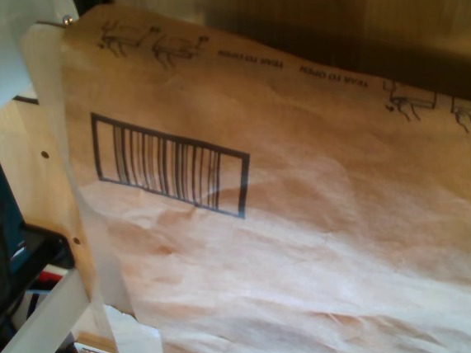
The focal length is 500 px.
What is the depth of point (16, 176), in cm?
43.7
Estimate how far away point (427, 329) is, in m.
0.268
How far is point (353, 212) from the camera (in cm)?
20.5
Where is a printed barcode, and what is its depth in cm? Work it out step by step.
Location: (184, 169)
Edges: (93, 145), (246, 186)
Size in the image = √((246 - 93)² + (186 - 145)²) = 158 px
Real size ≈ 7.3 cm
Distance from the camera = focal length × real size / size in the image = 500 × 7.3 / 158 = 23.1 cm
